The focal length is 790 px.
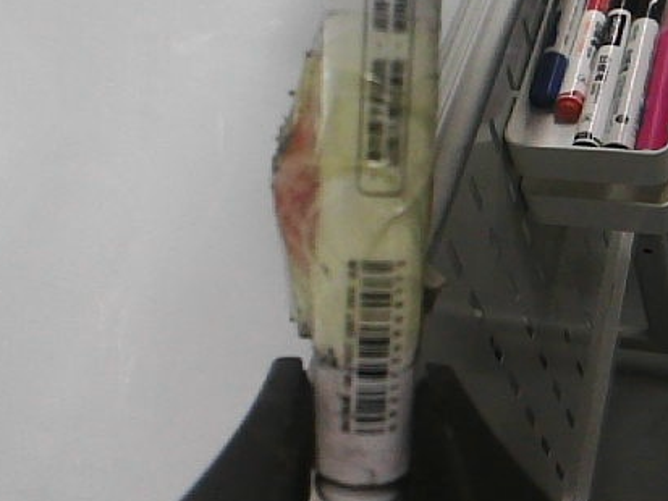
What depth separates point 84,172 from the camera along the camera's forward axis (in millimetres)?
190

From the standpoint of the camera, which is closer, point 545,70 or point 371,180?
point 371,180

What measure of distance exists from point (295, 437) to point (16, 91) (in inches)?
5.36

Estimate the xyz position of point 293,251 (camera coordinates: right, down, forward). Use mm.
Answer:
(-5, 0, 102)

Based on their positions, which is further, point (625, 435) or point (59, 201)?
point (625, 435)

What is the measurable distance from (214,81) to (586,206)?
0.298 m

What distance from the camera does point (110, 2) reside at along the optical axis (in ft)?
0.691

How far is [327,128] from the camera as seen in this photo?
0.090m

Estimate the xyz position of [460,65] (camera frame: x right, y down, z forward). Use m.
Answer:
(0.042, -0.061, 0.258)

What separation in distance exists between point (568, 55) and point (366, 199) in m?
0.414

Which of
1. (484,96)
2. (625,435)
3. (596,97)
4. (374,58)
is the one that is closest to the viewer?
(374,58)

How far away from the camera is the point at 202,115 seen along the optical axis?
8.13 inches

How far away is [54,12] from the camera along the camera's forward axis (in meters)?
0.204

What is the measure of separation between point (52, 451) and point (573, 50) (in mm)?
395

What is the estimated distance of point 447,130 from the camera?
244 mm

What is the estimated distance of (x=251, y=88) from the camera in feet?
0.704

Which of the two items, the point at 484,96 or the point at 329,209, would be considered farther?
the point at 484,96

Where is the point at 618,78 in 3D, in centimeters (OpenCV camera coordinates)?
(16.1, -9.7, 44.1)

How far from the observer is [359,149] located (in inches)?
3.53

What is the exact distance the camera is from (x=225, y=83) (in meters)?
0.212

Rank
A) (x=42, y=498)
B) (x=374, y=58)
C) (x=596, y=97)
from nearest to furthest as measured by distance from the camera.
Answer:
(x=374, y=58), (x=42, y=498), (x=596, y=97)

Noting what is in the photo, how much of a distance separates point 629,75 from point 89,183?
345 mm
